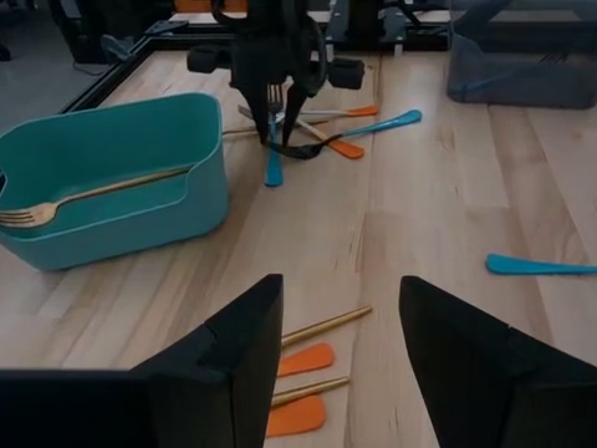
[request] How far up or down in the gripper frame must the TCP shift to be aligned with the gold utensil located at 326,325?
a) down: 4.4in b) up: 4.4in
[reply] a)
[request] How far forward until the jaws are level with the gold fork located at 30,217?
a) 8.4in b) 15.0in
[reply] a)
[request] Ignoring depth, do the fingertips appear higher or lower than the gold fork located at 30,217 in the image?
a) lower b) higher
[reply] a)
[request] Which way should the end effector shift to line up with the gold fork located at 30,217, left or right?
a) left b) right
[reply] a)
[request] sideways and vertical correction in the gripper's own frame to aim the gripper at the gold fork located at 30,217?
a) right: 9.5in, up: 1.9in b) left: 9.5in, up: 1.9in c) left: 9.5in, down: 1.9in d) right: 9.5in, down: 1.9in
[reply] c)
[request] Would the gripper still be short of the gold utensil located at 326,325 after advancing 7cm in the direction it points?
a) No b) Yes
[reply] b)
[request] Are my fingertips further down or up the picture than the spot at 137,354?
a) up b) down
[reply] a)
